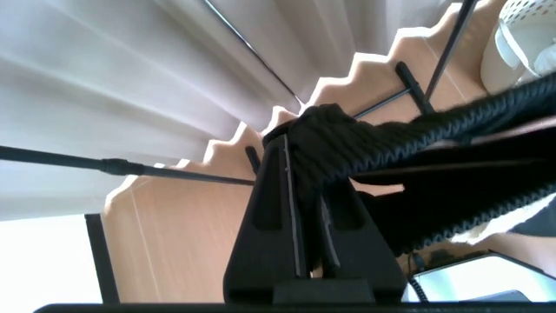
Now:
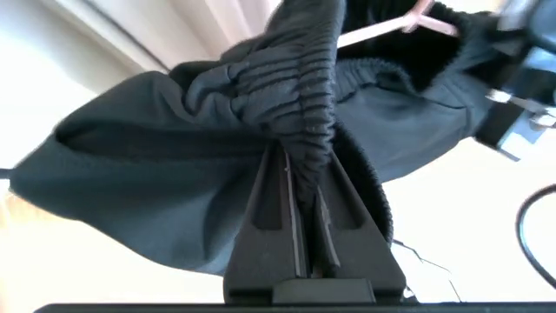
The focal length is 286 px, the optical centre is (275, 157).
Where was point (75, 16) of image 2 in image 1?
[203, 28]
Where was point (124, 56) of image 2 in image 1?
[237, 62]
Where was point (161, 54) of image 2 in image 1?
[269, 58]
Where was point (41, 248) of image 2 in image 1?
[159, 230]
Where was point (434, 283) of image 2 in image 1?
out of view
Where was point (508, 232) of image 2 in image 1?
out of view
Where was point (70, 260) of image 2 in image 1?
[180, 243]
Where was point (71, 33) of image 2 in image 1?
[198, 44]
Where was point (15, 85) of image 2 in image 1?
[153, 92]
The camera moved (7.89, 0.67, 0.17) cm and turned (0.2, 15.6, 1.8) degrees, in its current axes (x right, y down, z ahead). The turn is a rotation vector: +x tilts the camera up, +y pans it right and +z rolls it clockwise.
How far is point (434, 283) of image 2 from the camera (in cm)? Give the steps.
Match in image 1: out of view, so can't triangulate
Estimated depth ≈ 91.2 cm
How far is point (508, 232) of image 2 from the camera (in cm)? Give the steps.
Match in image 1: out of view, so can't triangulate
Estimated depth ≈ 116.0 cm
